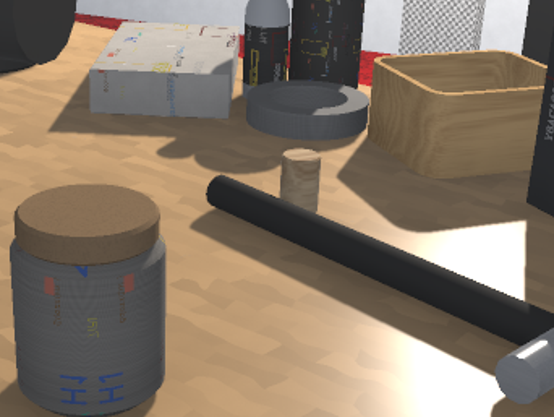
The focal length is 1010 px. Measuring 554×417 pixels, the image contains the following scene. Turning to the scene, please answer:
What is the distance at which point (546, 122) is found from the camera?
77.0cm

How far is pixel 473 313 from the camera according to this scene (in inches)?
23.60

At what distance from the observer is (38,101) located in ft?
3.26

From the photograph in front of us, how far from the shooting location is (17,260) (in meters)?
0.48

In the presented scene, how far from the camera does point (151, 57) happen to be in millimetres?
997

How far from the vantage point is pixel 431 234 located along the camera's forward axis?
2.418 feet

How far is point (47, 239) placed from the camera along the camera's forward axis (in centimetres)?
46.4

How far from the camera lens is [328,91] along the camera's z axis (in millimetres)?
994

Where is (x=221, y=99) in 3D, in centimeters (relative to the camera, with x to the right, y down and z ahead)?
(-5.3, -10.3, 95.9)

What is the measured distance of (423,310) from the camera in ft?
2.06

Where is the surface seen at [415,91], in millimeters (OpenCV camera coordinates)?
(114, -96, 842)

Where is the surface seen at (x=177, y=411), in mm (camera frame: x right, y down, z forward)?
(-51, 103, 514)
